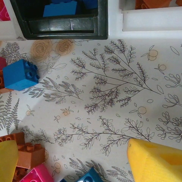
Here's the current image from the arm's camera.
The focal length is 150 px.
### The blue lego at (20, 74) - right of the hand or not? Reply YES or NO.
NO.

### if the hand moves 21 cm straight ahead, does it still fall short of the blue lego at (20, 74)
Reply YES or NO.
NO.

